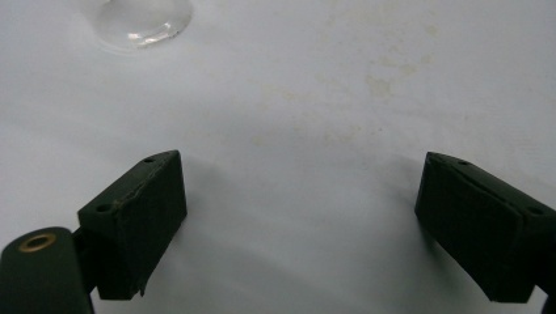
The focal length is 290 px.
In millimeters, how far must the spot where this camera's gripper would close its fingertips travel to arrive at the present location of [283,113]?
27

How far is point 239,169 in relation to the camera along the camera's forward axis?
4.28 inches

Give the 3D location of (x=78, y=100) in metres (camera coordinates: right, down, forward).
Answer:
(-0.086, -0.024, 0.122)

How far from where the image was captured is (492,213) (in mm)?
63

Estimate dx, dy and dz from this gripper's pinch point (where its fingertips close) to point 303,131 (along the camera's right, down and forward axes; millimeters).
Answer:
(2, -17, 5)

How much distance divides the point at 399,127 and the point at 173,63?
0.344 feet

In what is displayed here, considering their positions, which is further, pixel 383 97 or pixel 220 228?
pixel 383 97

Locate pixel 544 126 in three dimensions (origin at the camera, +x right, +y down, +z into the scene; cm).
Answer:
(11.4, -1.3, 12.1)

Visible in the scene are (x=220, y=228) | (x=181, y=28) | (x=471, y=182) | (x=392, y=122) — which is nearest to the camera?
(x=471, y=182)

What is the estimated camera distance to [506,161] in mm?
112

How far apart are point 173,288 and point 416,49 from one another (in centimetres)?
14.8

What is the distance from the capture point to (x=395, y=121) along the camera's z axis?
0.394 ft

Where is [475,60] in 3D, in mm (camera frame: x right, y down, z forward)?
(96, -47, 137)

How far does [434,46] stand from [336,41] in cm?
4.9

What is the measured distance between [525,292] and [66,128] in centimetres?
15.5

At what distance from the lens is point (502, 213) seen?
0.06 m

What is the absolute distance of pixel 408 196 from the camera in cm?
10.5

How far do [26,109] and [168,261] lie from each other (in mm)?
92

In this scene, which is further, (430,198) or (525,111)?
(525,111)

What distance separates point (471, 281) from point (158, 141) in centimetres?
12.2

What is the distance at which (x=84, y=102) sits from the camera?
0.12m

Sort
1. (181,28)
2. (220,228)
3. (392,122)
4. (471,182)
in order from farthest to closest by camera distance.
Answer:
(181,28) > (392,122) > (220,228) > (471,182)

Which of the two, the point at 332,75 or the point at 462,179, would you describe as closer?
the point at 462,179

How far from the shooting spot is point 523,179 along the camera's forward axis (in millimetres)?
109

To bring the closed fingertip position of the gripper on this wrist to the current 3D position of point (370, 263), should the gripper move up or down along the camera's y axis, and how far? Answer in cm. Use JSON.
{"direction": "down", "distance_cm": 2.9}

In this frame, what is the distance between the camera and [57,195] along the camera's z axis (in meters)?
0.10

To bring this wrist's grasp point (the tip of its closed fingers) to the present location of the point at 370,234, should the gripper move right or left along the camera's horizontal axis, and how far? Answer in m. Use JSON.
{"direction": "right", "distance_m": 0.023}
